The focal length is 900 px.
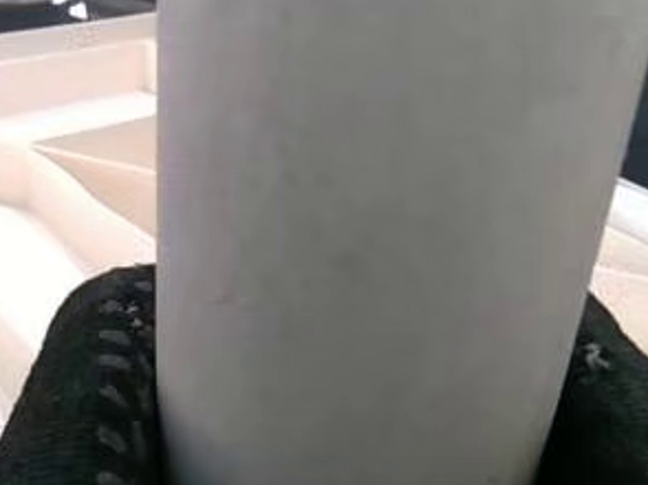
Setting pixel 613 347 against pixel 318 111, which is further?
pixel 613 347

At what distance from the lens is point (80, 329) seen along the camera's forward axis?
74 millimetres

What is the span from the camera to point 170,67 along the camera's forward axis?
0.199ft

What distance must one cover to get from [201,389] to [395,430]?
0.014 m

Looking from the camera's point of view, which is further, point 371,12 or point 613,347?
point 613,347

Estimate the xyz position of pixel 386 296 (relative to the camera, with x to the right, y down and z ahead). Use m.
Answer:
(0.004, 0.004, 0.059)

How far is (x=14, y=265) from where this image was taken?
0.286 m

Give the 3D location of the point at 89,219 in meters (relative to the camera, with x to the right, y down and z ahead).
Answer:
(-0.080, -0.008, 0.295)

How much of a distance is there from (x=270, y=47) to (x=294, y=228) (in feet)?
0.038

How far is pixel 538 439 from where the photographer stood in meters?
0.070

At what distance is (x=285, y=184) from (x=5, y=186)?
28.4 cm

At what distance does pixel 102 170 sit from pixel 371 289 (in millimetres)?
270

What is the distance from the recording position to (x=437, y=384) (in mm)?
61

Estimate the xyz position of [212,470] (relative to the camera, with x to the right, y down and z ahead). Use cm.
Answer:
(-0.8, 1.7, 6.6)

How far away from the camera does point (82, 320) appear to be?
7.6cm

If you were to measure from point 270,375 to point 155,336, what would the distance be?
0.013m

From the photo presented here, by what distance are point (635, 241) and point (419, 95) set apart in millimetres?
304

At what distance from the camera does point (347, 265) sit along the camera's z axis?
2.28 inches

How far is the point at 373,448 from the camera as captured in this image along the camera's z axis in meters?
0.062

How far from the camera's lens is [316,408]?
0.201 feet
